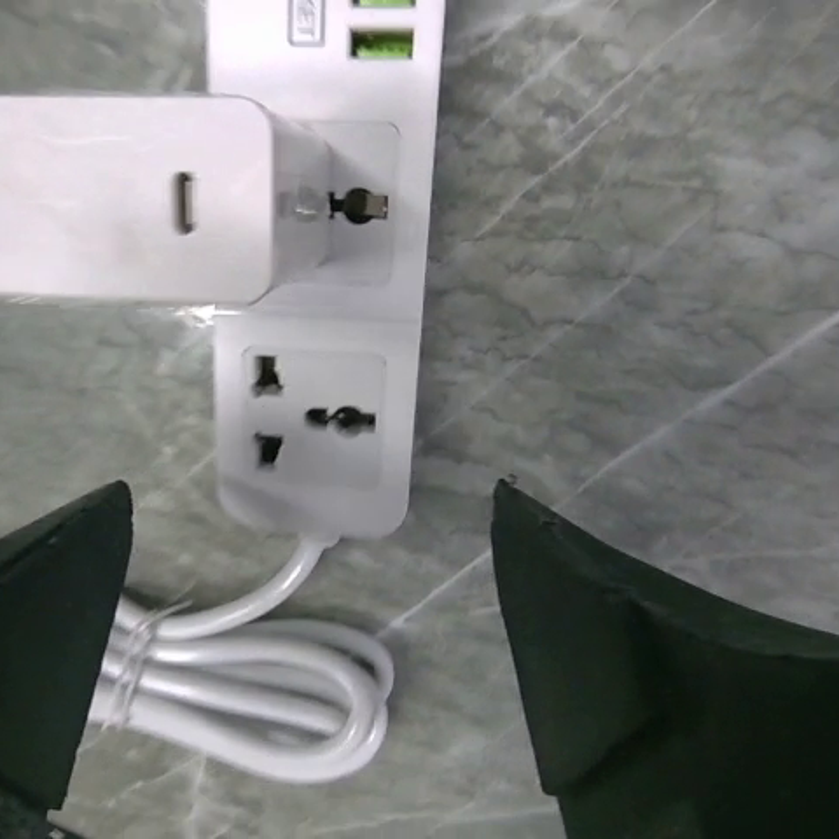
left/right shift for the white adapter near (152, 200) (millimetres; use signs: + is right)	-20
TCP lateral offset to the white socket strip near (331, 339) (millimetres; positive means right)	5
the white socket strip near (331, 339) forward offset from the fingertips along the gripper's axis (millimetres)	35
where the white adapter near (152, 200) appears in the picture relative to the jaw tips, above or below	above
